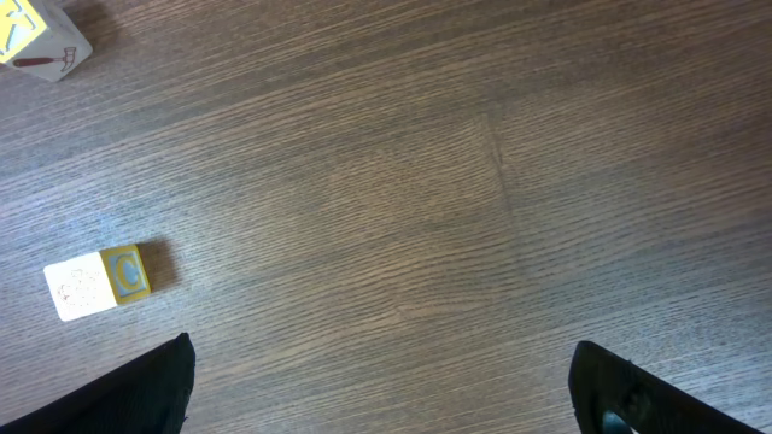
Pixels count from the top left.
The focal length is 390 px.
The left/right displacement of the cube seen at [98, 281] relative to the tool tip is 14.3 centimeters to the left.
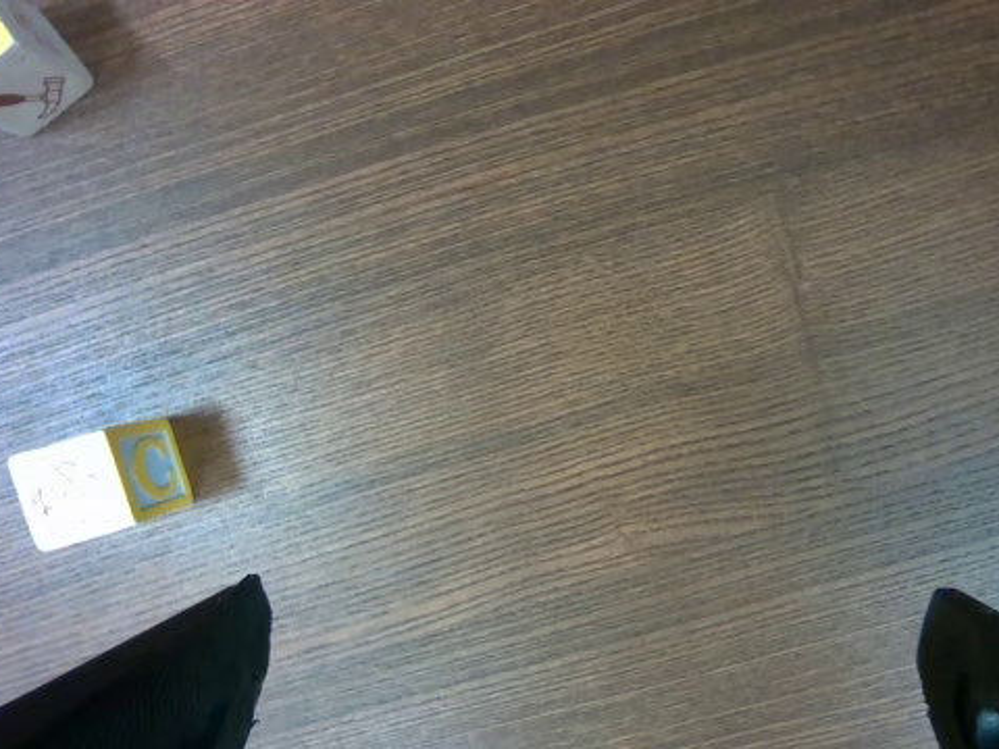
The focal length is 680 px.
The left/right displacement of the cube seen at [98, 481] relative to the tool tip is 14.4 centimeters to the left.
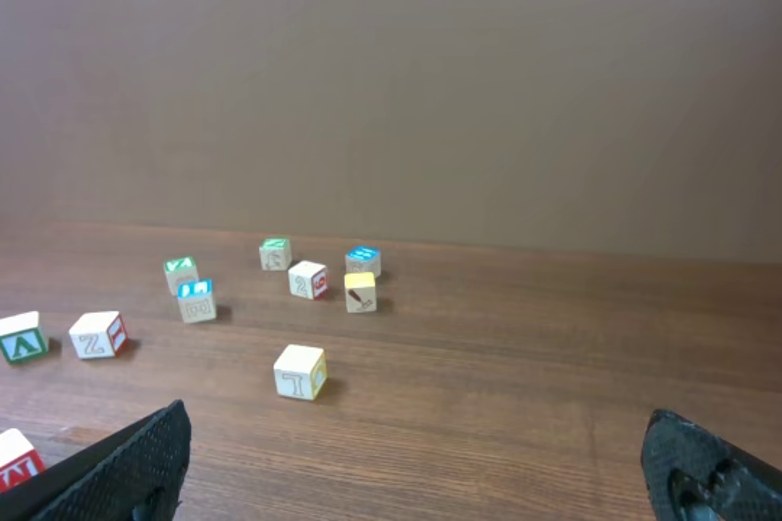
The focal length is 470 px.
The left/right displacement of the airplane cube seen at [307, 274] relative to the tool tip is 11.9 centimeters to the left.
